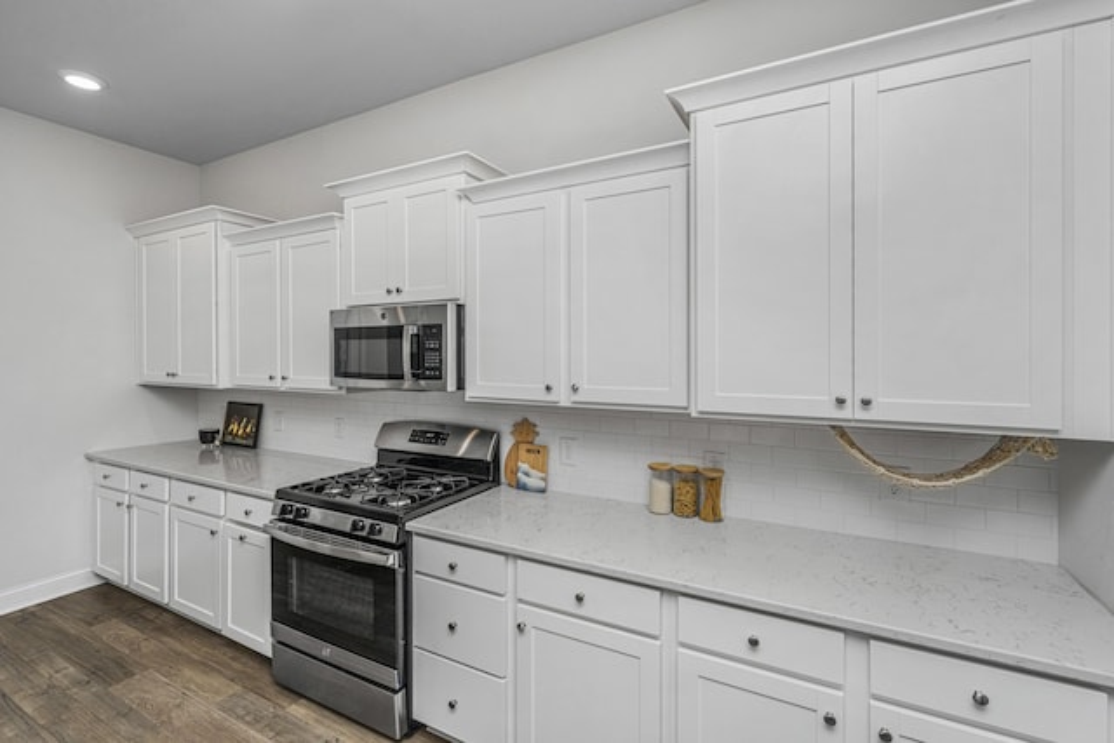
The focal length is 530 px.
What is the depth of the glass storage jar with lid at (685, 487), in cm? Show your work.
Endpoints: (685, 464), (685, 518)
Actual size ≈ 21.5 cm
Size in pixels = 518 - 464 = 54 px
Distance = focal length × actual size / size in pixels = 530 × 21.5 / 54 = 211.0 cm
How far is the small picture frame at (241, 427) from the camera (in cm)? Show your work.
Endpoints: (245, 401), (238, 447)
Actual size ≈ 31.8 cm
Size in pixels = √((245 - 238)² + (447 - 401)²) = 47 px
Distance = focal length × actual size / size in pixels = 530 × 31.8 / 47 = 358.6 cm
